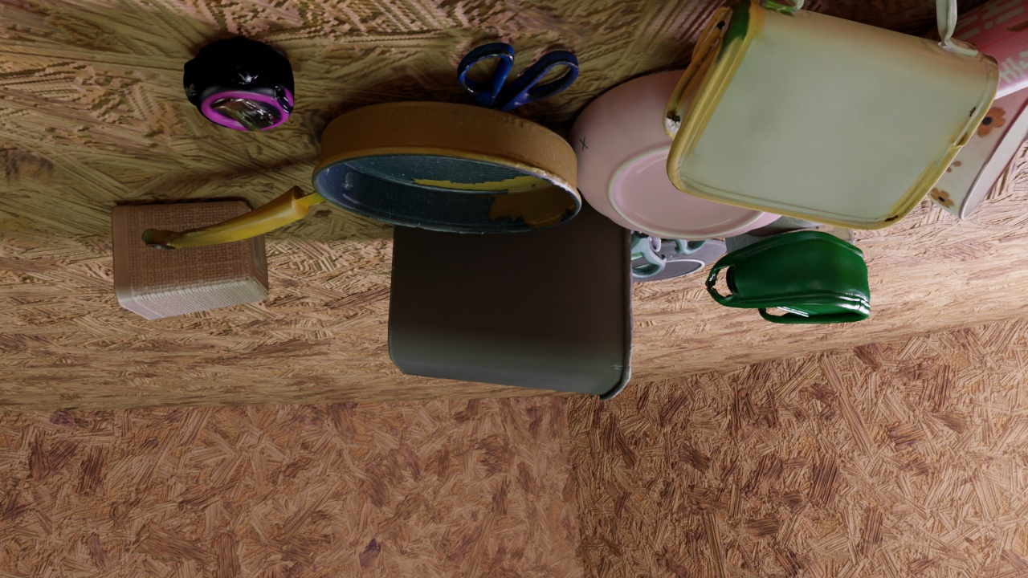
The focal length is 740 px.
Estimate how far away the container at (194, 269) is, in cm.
66.7
